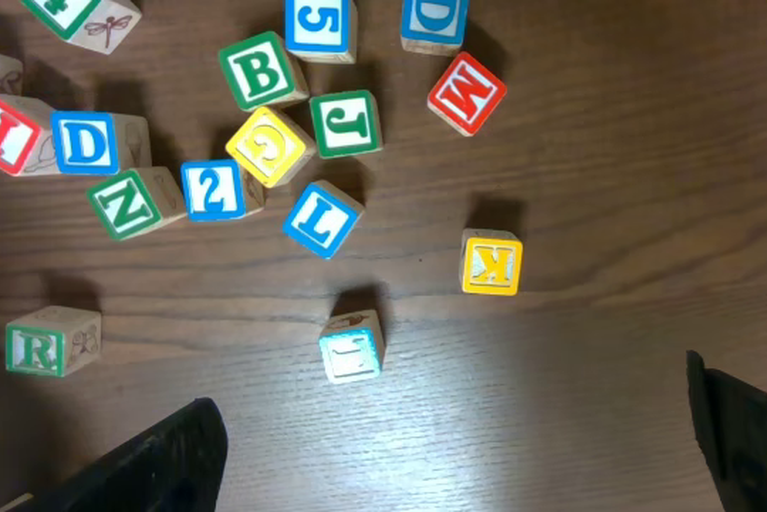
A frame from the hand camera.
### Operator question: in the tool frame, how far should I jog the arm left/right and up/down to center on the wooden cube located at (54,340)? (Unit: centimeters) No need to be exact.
21 cm to the left; 8 cm down.

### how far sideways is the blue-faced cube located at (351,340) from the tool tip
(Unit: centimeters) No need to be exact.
5 cm to the left.

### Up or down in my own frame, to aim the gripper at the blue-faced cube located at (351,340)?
Down.

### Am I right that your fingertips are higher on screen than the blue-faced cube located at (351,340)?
No.

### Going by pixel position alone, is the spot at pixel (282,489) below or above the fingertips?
Below.

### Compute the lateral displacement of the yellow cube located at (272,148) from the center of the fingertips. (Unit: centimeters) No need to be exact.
9 cm to the left.

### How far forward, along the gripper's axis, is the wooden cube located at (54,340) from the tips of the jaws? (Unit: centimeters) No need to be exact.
About 13 cm.

